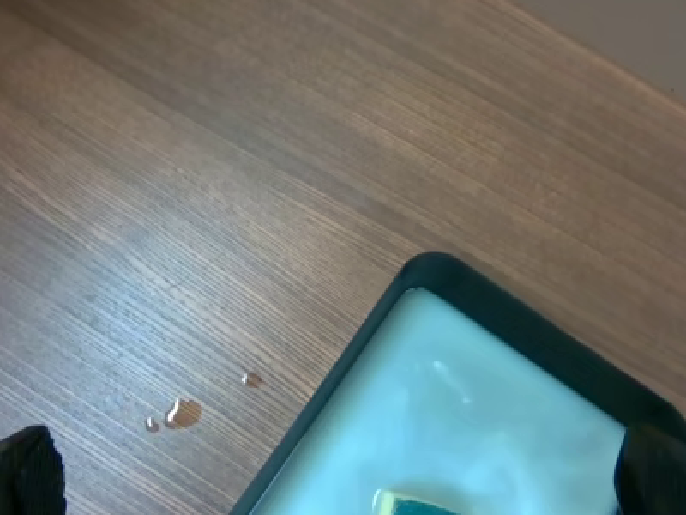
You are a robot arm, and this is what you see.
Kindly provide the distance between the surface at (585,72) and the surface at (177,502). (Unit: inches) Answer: 17.2
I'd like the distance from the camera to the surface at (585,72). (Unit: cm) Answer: 46.1
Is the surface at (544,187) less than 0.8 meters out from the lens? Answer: Yes.
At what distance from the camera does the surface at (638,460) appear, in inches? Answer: 3.5
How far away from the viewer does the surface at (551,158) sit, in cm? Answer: 41.8
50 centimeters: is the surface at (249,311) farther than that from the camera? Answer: No.
